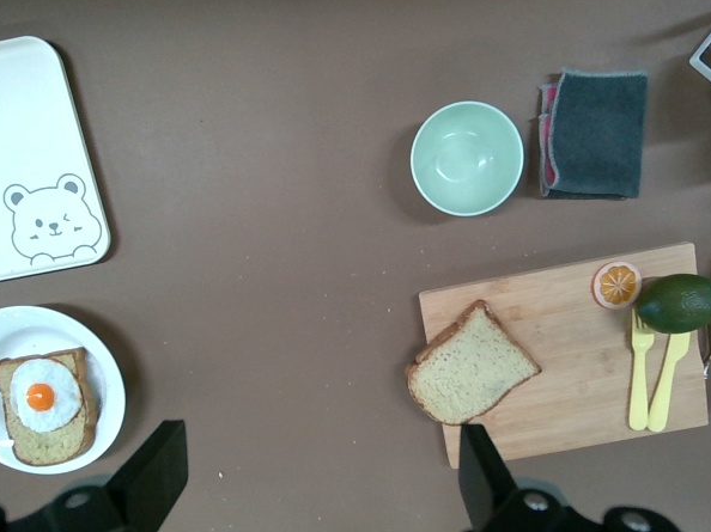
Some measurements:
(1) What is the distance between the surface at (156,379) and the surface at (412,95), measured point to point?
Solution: 483 millimeters
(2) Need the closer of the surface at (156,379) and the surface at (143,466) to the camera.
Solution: The surface at (143,466)
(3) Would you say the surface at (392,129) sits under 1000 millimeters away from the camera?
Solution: Yes
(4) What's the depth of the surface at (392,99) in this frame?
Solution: 537 millimeters
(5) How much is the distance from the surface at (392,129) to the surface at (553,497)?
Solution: 486 millimeters
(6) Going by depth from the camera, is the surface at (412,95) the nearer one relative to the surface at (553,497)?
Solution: No
